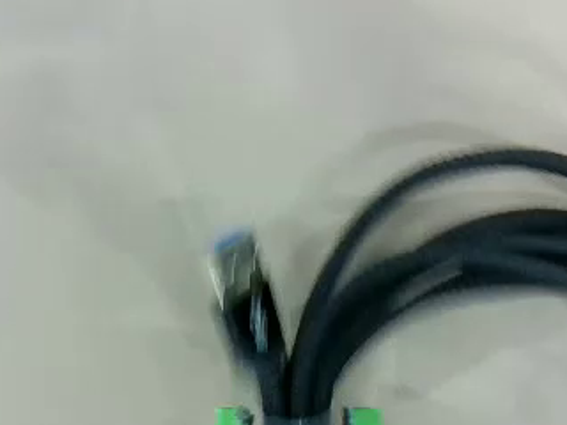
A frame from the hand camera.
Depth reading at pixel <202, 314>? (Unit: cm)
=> 16.7 centimeters
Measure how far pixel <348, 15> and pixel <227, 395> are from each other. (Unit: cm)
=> 10.6 centimeters
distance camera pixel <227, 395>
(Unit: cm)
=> 17.3 centimeters
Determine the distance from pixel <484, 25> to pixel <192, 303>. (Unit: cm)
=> 10.1 centimeters
